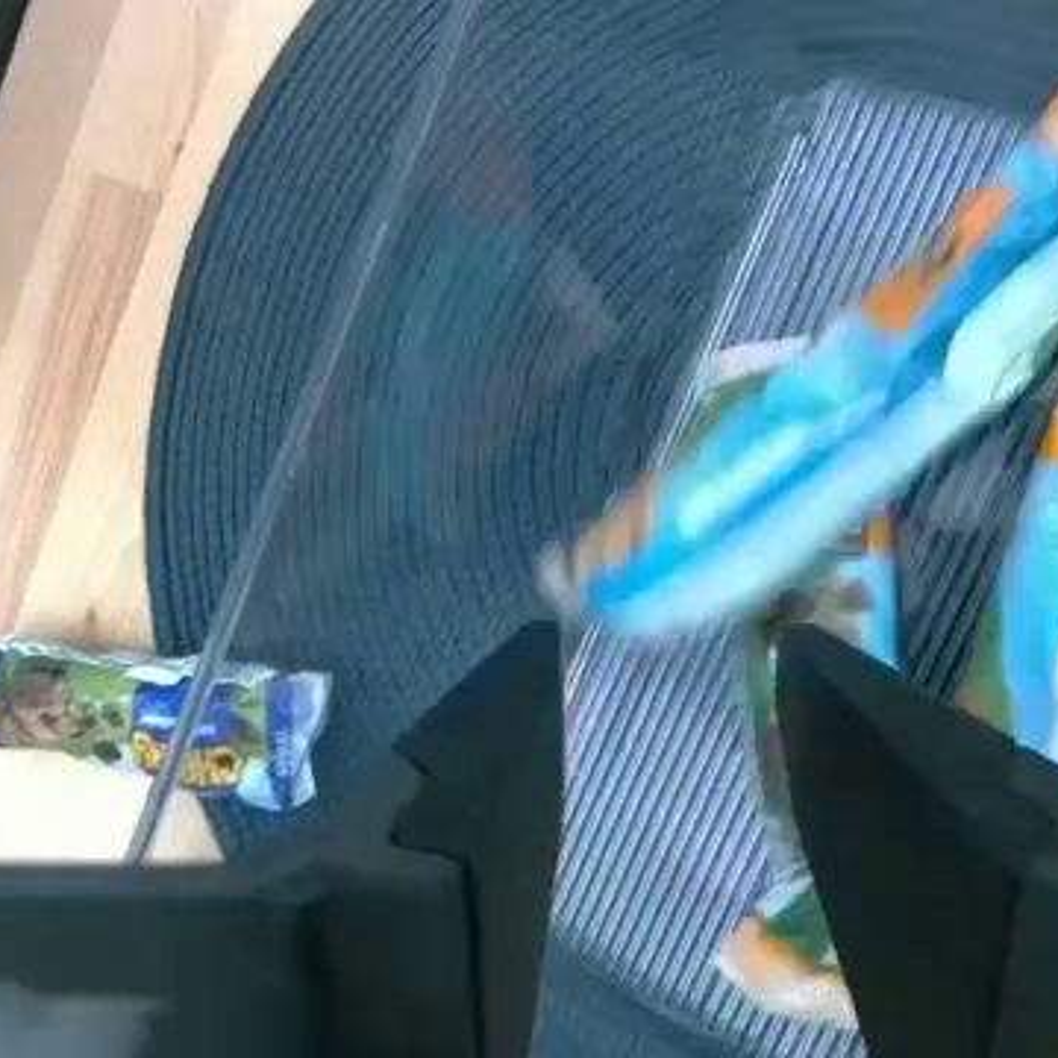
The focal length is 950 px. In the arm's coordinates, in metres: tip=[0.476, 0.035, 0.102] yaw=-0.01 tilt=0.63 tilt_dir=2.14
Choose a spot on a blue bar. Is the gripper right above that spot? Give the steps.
Blue bar: at (874, 412)
Going straight down, the gripper lands at: (801, 680)
Gap right in the picture ≈ 0.020 m
Gap up in the picture ≈ 0.047 m
Picture right, in the arm's axes = (cos(yaw), sin(yaw)) = (cos(-0.01), sin(-0.01)) = (1.000, -0.010)
Picture up, in the arm's axes = (-sin(yaw), cos(yaw)) = (0.010, 1.000)
Move = gap right × picture right + gap up × picture up = 0.020 × (1.000, -0.010) + 0.047 × (0.010, 1.000) = (0.020, 0.047) m
Target = tip + move = (0.476, 0.035) + (0.020, 0.047) = (0.496, 0.082) m
Length of the move = √(0.020² + 0.047²) = 0.051 m
Lined up (within 0.02 m)? 0.051 ≥ 0.02, so no
